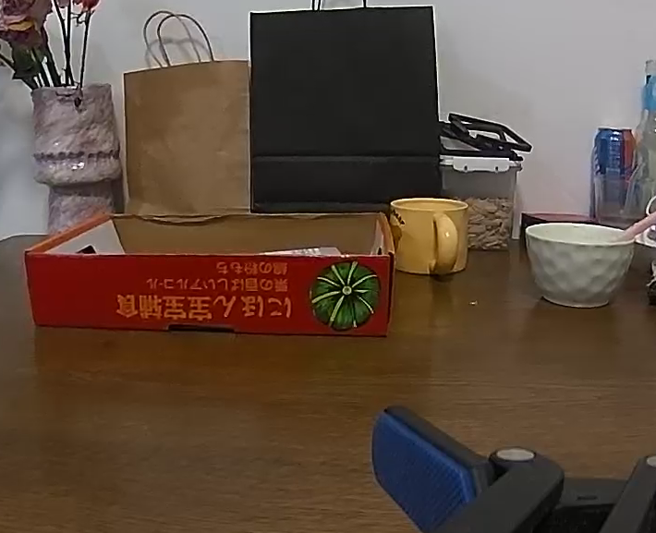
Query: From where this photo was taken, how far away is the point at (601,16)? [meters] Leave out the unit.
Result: 0.942
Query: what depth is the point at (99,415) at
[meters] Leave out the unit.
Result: 0.426
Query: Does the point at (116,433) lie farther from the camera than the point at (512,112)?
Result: Nope
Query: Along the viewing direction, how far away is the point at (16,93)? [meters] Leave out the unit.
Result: 1.058
